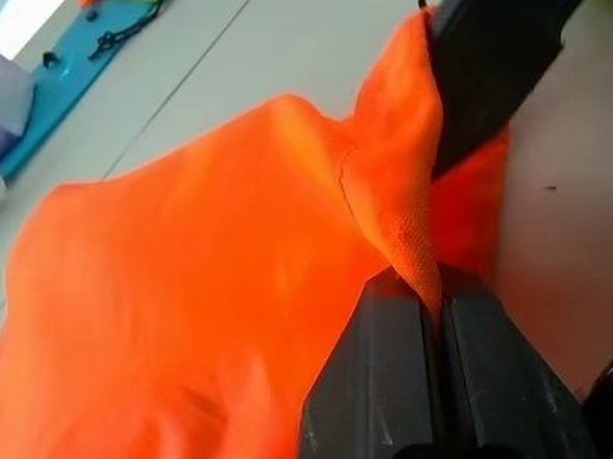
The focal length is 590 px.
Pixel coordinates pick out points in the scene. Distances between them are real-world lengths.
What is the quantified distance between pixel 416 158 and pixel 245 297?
0.175ft

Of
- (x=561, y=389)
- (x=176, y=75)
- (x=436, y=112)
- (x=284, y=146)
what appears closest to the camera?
(x=561, y=389)

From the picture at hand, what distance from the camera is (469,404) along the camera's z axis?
63mm

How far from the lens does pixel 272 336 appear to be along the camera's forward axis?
0.124 m

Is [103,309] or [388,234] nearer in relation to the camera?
[388,234]

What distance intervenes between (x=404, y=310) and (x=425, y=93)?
0.184 feet

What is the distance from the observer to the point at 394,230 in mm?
87

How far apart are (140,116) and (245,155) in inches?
6.61

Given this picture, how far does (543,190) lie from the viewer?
131 mm

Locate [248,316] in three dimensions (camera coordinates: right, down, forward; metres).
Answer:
(-0.013, 0.019, 0.130)

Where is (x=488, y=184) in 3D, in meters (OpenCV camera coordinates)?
(0.044, -0.011, 0.138)

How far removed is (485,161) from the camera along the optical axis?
0.141 meters

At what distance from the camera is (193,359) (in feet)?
0.434

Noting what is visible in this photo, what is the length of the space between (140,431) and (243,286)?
3.9 centimetres

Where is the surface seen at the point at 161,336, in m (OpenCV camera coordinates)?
(-0.034, 0.025, 0.142)

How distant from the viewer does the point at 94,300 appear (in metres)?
0.170

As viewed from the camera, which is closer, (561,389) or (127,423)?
(561,389)

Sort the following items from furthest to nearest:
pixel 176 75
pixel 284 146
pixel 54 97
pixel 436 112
1. pixel 54 97
2. pixel 176 75
3. pixel 284 146
4. pixel 436 112

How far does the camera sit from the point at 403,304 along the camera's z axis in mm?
77

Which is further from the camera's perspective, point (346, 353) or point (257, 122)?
point (257, 122)

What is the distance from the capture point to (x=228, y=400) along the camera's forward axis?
12.4 centimetres

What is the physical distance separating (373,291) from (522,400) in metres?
0.025
